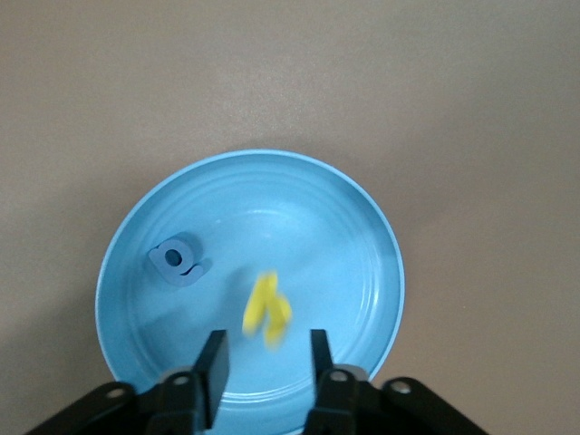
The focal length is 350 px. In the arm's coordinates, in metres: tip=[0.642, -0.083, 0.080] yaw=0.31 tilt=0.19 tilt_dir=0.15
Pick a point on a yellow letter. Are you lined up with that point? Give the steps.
Yellow letter: at (272, 311)
Where the gripper would land: (253, 290)
Error right in the image ≈ 0.013 m
Error up in the image ≈ -0.015 m
Image right, in the arm's axes = (cos(yaw), sin(yaw)) = (cos(0.31), sin(0.31)) = (0.952, 0.305)
Image up, in the arm's axes = (-sin(yaw), cos(yaw)) = (-0.305, 0.952)
Move = error right * image right + error up * image up = 0.013 * (0.952, 0.305) + (-0.015) * (-0.305, 0.952) = (0.017, -0.010) m
Goal = tip + move = (0.642, -0.083) + (0.017, -0.010) = (0.659, -0.093) m
Distance to move = sqrt(0.017^2 + (-0.010)^2) = 0.01972 m
Lined up (within 0.02 m)? 0.01972 < 0.02, so yes
